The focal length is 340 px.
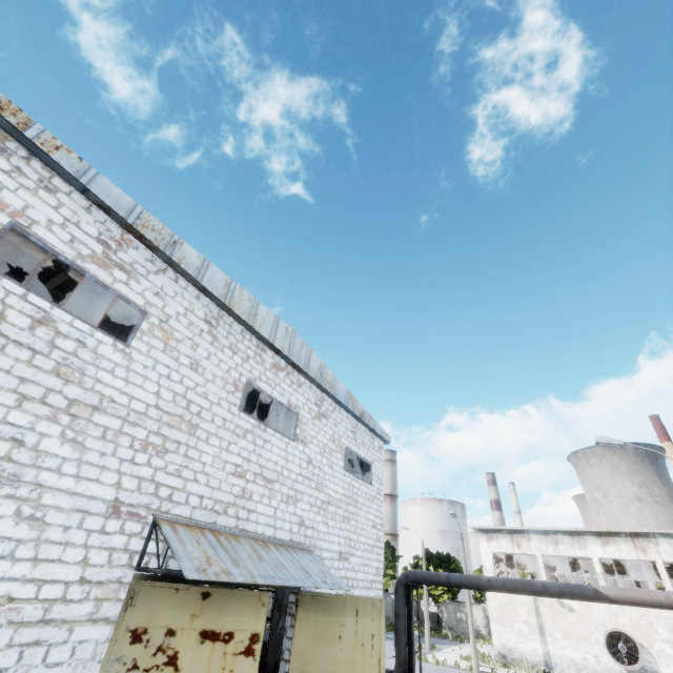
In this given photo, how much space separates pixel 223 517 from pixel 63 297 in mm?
8578

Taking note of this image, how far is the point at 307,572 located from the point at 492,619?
3017cm

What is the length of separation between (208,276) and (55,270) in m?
4.54

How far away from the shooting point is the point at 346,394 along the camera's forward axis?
610 inches

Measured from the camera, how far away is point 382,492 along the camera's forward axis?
55.9ft

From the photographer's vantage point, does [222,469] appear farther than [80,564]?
Yes

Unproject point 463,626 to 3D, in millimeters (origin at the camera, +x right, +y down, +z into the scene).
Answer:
(16628, 38016, 44156)

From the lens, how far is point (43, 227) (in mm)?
6652

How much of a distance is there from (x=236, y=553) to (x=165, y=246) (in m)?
7.69

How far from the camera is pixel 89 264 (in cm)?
725

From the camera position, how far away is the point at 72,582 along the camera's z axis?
19.0 ft

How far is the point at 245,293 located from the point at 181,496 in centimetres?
605

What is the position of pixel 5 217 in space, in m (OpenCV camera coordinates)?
(-6.05, -2.18, 6.16)

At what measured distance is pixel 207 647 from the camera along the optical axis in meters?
6.69

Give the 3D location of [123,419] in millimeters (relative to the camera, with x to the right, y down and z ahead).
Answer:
(-4504, 1746, 7117)

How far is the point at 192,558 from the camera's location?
6516 millimetres

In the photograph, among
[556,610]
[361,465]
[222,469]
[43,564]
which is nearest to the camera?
[43,564]

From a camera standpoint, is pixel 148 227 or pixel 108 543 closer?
pixel 108 543

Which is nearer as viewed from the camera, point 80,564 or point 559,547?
point 80,564

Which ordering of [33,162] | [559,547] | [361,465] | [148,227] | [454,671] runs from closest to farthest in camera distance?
[33,162] < [148,227] < [361,465] < [454,671] < [559,547]

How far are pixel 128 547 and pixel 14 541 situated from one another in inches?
75.5

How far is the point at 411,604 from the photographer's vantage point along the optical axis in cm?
1661

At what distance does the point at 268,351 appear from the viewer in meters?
11.8
